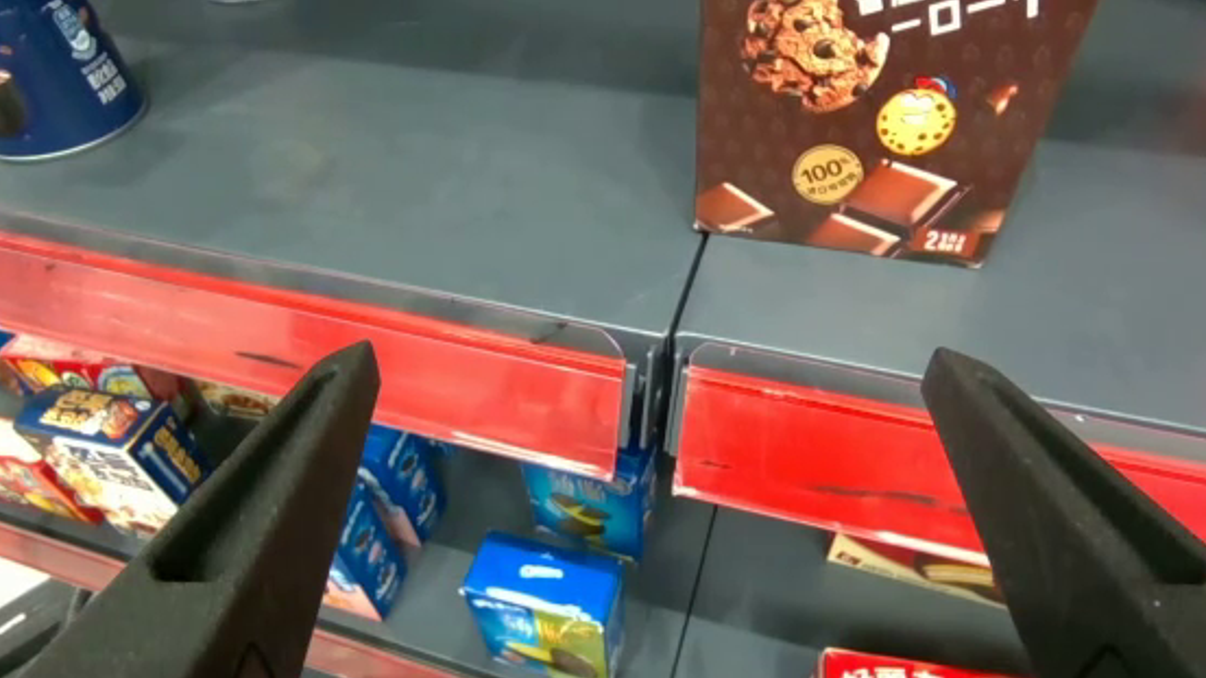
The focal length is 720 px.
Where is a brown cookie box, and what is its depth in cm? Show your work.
Location: (882, 107)
Edges: (698, 124), (1038, 132)
Size in the image = sqrt((1038 - 698)**2 + (132 - 124)**2) = 340 px
True size ~ 9.2 cm
Depth = focal length * true size / size in the image = 720 * 9.2 / 340 = 19.5 cm
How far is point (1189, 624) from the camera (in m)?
0.072
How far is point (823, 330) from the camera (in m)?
0.211
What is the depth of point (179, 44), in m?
0.360
